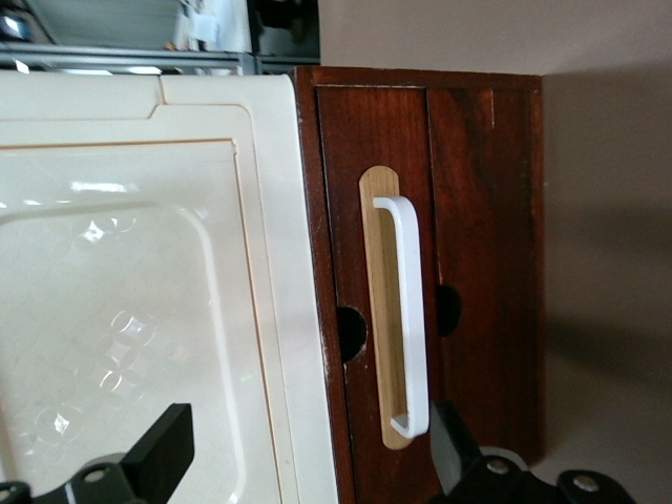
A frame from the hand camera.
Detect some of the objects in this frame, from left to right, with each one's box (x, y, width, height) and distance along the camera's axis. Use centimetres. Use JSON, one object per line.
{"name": "white plastic container", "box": [0, 72, 337, 432], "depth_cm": 22.7}
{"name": "dark wooden drawer cabinet", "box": [294, 67, 250, 437], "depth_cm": 29.9}

